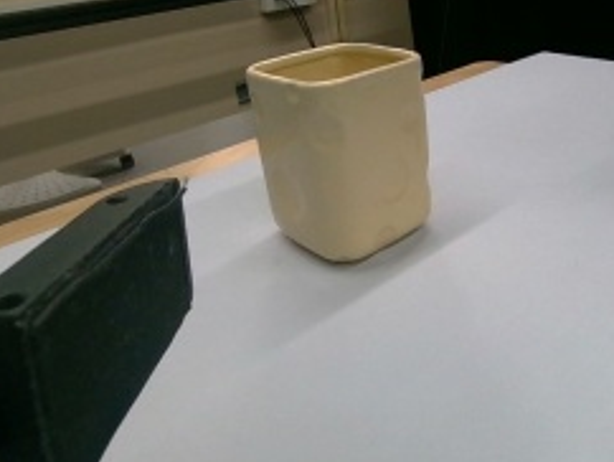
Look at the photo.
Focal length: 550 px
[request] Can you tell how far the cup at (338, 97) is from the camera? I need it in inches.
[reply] Roughly 10.7 in
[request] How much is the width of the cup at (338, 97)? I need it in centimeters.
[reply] Roughly 9.8 cm
